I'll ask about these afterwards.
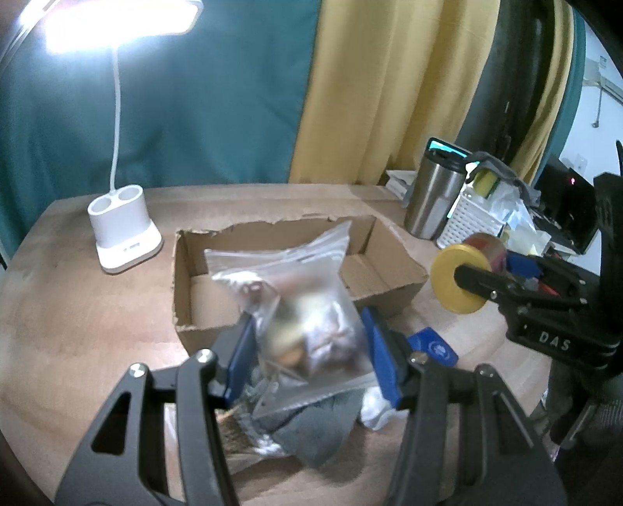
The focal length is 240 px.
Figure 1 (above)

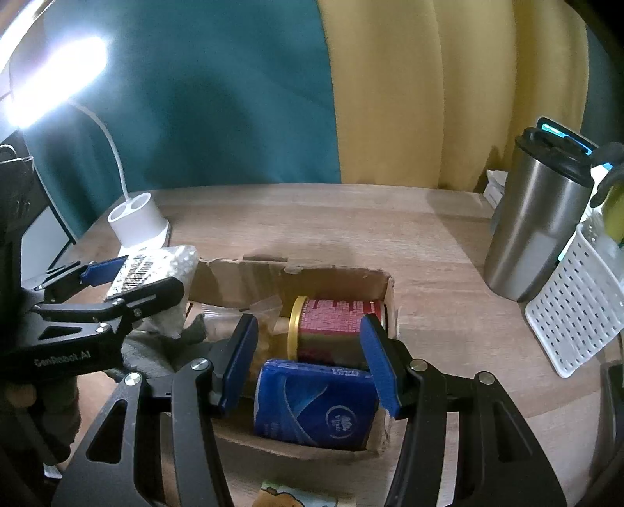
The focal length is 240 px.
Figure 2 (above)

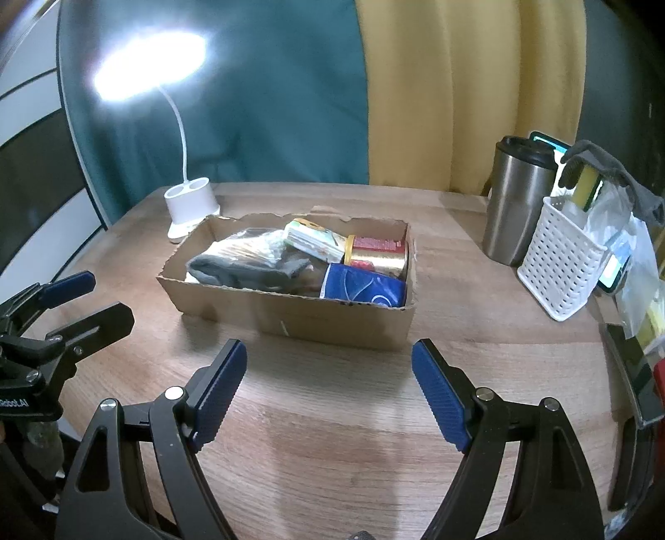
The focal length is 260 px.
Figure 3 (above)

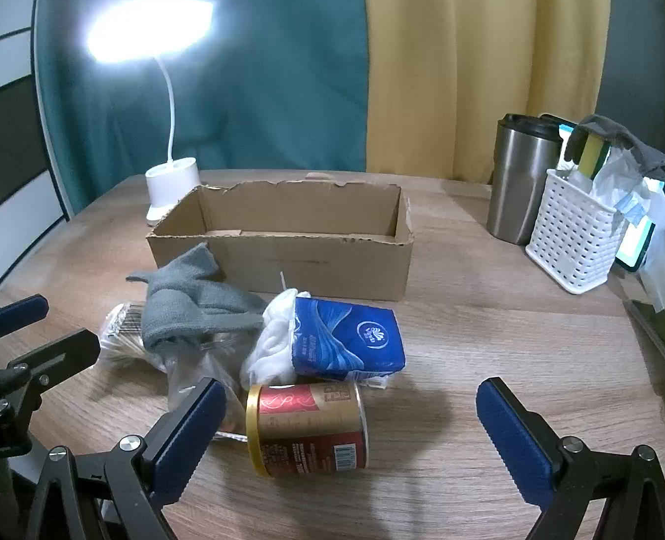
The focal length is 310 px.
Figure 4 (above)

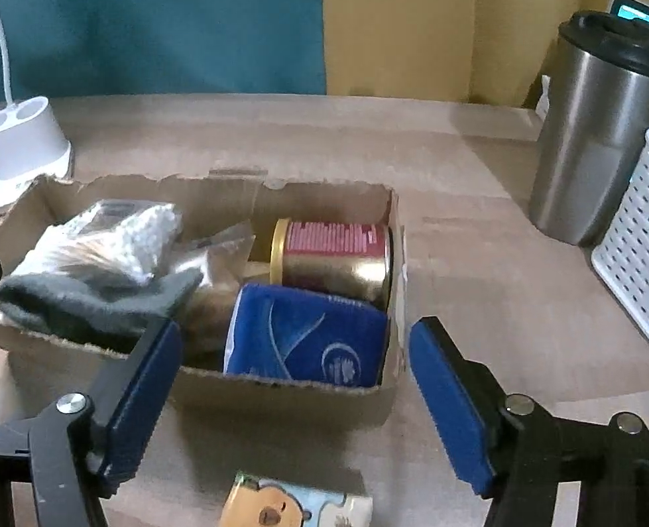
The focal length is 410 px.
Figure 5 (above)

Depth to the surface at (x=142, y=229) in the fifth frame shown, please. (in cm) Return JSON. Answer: {"estimate_cm": 21.6}
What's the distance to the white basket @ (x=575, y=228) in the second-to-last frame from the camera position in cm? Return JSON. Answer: {"estimate_cm": 24.8}
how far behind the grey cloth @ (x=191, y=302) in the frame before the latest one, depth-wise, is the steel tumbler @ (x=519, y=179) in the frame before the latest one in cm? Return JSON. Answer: {"estimate_cm": 9.8}
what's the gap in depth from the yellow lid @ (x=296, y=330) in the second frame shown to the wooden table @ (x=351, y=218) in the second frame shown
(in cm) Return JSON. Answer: {"estimate_cm": 17.4}
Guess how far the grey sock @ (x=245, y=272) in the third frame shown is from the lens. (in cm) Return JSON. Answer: {"estimate_cm": 21.1}
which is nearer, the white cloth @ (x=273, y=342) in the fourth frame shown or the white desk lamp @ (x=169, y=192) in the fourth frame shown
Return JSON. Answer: {"estimate": "white cloth"}
